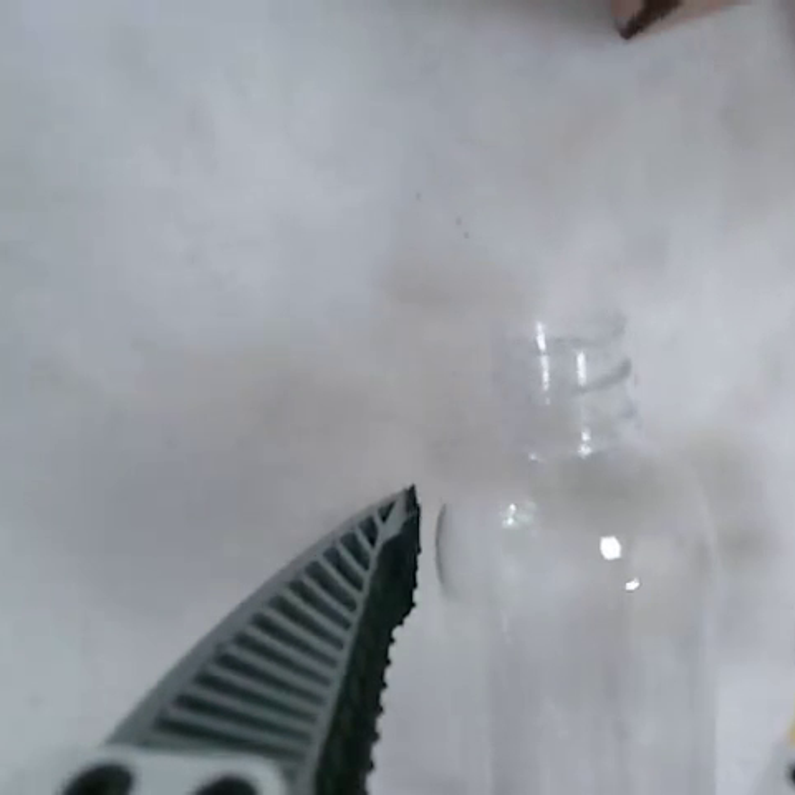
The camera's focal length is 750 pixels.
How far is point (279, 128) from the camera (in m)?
0.12
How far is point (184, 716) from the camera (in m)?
0.08
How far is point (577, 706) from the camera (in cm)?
14.5
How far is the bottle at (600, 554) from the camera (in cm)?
13.9
